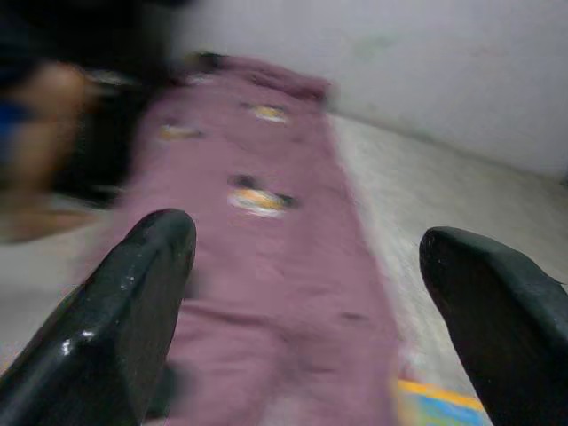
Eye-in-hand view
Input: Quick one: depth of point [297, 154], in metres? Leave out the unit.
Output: 0.941
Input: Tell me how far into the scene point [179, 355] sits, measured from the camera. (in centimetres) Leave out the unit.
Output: 41.0
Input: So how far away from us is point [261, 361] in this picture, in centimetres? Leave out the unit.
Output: 39.2
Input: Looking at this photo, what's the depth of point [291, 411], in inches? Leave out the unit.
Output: 14.1
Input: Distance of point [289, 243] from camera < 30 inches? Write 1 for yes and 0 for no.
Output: 1
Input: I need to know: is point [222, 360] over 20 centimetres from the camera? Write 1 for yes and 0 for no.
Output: 1
